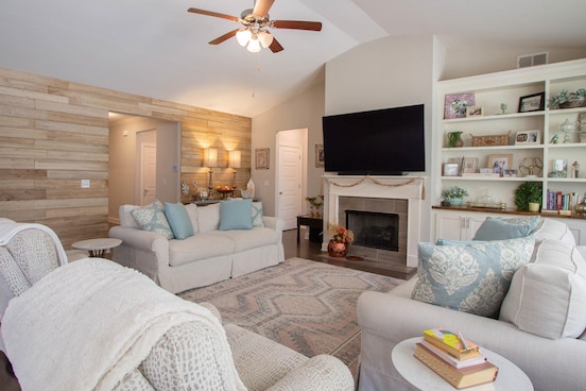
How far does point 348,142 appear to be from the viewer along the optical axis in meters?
5.11

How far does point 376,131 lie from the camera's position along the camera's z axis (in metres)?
4.84

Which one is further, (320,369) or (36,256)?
(36,256)

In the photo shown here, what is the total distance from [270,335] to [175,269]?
4.46 ft

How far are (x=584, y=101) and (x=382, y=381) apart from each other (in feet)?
13.3

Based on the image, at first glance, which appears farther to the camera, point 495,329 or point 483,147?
point 483,147

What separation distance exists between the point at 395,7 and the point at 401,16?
0.25 metres

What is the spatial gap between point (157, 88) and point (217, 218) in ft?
8.29

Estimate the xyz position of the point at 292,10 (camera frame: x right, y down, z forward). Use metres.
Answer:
(-0.01, -2.23, 3.94)

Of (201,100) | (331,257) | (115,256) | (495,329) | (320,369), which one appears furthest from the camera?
(201,100)

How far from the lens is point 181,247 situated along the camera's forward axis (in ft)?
11.3

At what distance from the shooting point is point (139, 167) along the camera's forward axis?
7.30 meters

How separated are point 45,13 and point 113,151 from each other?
5194 millimetres

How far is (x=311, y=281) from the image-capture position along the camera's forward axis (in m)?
3.92

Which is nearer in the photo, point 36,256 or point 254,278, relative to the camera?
point 36,256

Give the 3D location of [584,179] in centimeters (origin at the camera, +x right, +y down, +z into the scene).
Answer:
(326, -19, 387)

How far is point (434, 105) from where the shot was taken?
4596mm

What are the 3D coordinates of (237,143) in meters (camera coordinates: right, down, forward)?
(-1.23, -1.13, 7.23)

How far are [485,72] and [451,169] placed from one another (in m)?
1.38

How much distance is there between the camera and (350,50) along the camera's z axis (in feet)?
17.0

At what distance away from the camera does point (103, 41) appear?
3.87 meters

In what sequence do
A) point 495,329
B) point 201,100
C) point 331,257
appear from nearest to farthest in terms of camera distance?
point 495,329 < point 331,257 < point 201,100

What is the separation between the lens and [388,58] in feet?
15.9
